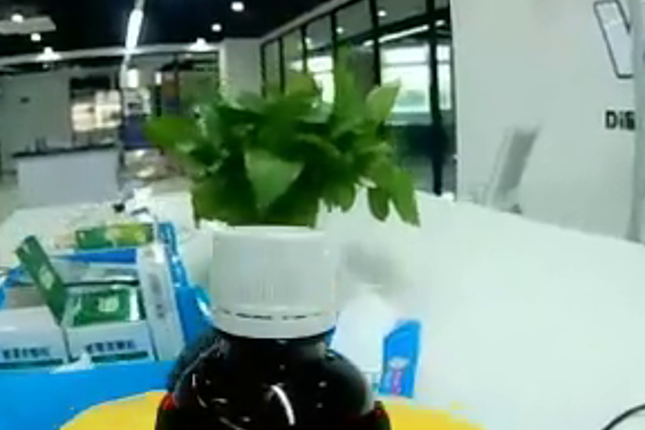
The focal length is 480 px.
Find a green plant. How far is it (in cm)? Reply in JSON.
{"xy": [263, 157], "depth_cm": 57.4}
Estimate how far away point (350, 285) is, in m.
0.661
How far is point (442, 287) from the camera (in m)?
0.620
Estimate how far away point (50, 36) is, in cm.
549.5
